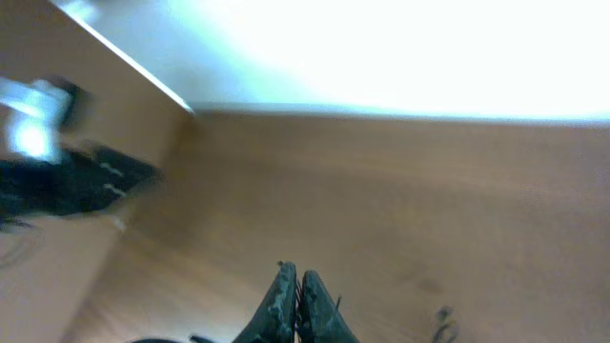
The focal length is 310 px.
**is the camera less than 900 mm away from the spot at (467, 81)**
Yes.

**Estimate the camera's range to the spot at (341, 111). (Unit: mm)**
710 mm.

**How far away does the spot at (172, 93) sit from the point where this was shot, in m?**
1.004 m.

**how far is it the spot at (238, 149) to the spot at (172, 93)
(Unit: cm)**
37.1 cm.

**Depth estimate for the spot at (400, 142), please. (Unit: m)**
0.606 m.

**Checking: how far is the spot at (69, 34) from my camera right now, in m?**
0.771 m.

